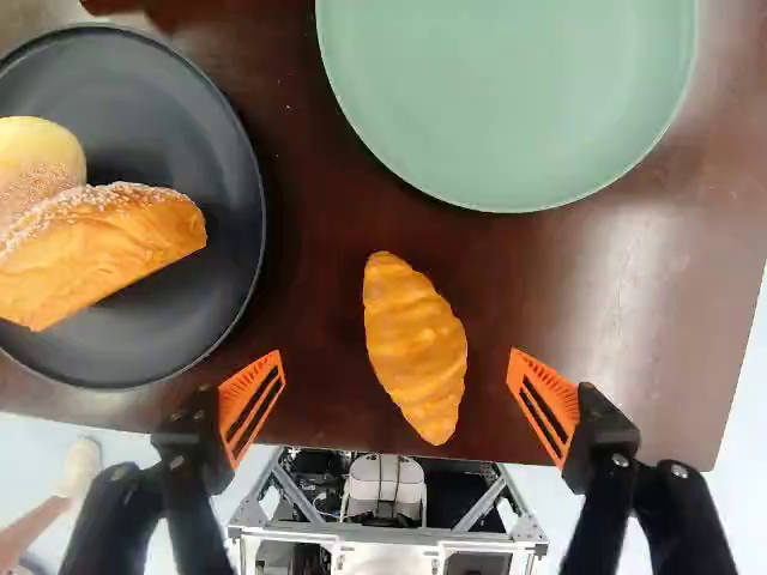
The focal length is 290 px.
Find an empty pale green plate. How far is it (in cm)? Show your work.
Pixel: (509, 96)
Opposite edges: (339, 106), (681, 106)
Size in the image = 681 - 339 = 342 px
True size: about 23.4 cm
Depth = focal length * true size / size in the image = 290 * 23.4 / 342 = 19.8 cm
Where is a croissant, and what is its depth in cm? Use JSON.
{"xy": [415, 349], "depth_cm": 18.0}
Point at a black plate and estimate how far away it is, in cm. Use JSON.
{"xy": [157, 322], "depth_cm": 21.8}
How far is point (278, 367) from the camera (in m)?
0.176
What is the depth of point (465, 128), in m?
0.202
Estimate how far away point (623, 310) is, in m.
0.225
